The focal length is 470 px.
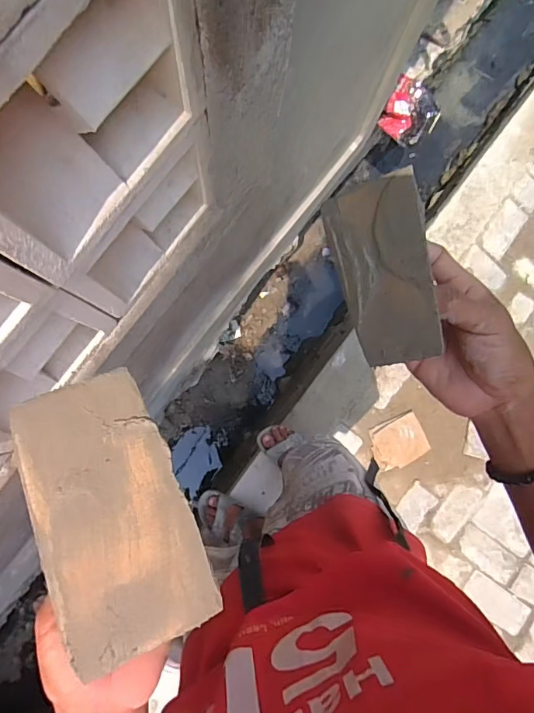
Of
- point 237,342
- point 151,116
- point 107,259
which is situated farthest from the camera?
point 237,342

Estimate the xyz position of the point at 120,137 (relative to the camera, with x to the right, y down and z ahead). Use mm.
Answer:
(-118, -176, 377)

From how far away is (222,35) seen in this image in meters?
0.32

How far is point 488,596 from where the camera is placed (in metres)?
1.36

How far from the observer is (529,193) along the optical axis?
146.2 cm

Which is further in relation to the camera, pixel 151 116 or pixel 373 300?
pixel 151 116

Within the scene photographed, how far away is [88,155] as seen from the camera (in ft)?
1.15

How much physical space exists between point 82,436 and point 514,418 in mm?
287

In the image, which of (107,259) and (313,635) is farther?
(107,259)

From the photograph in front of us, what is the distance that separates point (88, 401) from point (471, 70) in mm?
2004

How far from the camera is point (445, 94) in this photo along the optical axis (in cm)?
176.3

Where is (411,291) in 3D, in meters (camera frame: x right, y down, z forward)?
(0.091, -0.041, 0.295)

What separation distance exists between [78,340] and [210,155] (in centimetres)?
25.9

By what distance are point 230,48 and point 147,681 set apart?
42.7cm

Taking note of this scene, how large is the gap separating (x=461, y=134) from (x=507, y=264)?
2.052 ft

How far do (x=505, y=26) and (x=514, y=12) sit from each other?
0.06 metres

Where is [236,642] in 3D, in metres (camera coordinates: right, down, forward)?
(-0.023, 0.219, 0.359)

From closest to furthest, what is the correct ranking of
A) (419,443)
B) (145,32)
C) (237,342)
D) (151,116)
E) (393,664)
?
(393,664) < (145,32) < (151,116) < (419,443) < (237,342)

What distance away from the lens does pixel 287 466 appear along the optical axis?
768 millimetres

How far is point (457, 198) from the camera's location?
1441 millimetres

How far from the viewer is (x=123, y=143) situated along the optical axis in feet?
1.24

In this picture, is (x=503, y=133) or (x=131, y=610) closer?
(x=131, y=610)

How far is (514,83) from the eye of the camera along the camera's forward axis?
172.4cm
